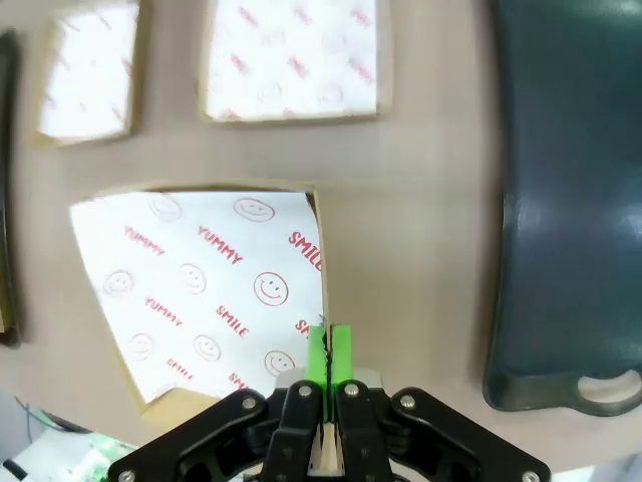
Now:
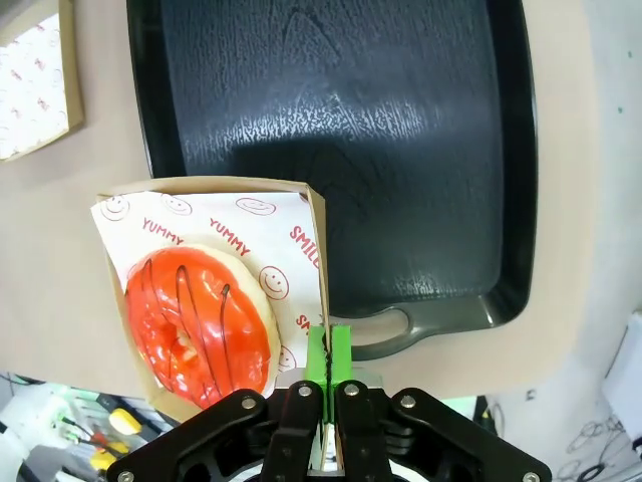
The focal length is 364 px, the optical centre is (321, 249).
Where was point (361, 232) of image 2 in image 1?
[632, 298]
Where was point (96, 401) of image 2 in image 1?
hidden
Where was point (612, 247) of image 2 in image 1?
out of view
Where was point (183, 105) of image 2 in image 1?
[524, 142]
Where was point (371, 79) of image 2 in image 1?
out of view
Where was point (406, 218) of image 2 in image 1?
out of view
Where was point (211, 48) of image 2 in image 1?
[554, 96]
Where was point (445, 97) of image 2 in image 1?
out of view
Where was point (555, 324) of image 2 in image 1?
out of view
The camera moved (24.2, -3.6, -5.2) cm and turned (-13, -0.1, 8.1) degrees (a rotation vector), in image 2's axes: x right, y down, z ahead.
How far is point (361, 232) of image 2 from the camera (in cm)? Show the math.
Same point in image 1: (632, 298)
Lens distortion: too large to triangulate
Depth ~ 28.4 cm
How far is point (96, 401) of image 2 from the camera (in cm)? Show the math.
Same point in image 1: hidden, so can't triangulate
Depth ~ 63.1 cm
